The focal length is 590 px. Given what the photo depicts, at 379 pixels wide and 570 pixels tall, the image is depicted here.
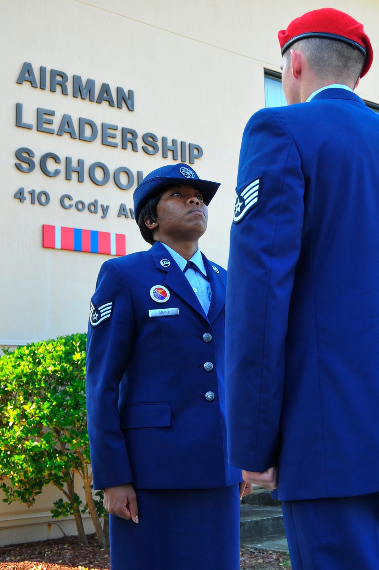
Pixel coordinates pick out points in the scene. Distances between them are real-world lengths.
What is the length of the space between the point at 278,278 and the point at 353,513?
0.51 m

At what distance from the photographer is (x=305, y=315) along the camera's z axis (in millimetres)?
1325

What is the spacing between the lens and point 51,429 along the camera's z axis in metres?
4.38

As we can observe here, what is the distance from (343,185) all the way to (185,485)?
3.86ft

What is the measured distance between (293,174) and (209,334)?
99 cm

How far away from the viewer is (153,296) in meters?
2.24

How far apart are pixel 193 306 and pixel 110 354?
14.3 inches

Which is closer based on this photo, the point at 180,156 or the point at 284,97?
the point at 180,156

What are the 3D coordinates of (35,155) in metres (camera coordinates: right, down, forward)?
(-1.46, -1.22, 5.55)

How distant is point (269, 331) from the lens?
50.4 inches

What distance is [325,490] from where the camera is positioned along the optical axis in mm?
1197

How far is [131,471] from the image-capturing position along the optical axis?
2.07 m

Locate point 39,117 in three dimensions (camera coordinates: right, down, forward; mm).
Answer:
(-1443, -1605, 5637)

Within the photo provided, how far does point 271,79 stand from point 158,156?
2473 millimetres

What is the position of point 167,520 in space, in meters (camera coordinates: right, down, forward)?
(-0.07, 0.80, 2.00)

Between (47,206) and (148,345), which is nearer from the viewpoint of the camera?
(148,345)

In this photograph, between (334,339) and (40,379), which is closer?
(334,339)

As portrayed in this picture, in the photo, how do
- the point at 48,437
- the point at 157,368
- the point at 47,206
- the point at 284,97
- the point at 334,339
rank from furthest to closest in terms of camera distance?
the point at 284,97 → the point at 47,206 → the point at 48,437 → the point at 157,368 → the point at 334,339

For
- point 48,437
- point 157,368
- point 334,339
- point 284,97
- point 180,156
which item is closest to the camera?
point 334,339

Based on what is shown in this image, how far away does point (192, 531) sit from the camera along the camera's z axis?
2.01 metres

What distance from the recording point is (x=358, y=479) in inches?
46.9

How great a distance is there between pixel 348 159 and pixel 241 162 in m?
0.26

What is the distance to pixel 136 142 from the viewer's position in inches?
250
